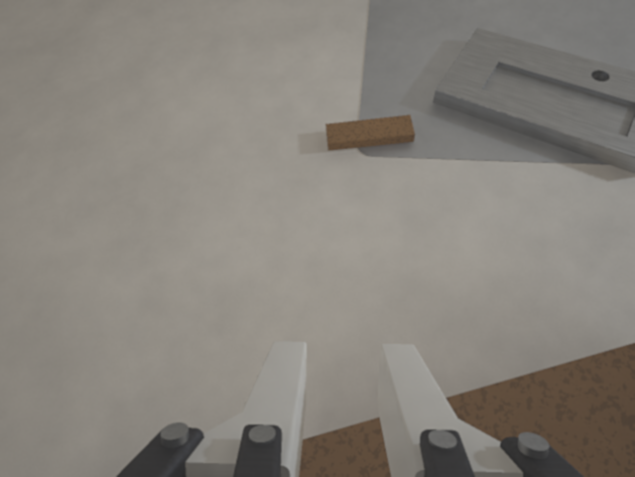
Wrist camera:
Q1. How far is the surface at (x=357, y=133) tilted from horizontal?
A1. about 0°

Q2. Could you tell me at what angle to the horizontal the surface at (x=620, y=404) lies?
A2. about 0°

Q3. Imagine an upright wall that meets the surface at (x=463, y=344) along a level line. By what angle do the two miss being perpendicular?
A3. about 0°

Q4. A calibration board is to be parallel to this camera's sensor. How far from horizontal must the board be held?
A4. about 29°

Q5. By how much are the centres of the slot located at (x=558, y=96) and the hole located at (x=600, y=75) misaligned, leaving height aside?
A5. about 4.5 centimeters

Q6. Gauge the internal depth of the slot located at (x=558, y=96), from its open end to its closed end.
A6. about 0.4 centimeters

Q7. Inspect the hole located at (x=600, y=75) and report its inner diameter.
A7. about 1.4 centimeters

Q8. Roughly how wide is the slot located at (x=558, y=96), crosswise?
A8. about 3.9 centimeters

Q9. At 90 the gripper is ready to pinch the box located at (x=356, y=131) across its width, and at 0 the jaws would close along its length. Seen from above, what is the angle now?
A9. about 5°

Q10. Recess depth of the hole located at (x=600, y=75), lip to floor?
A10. about 0.8 centimeters

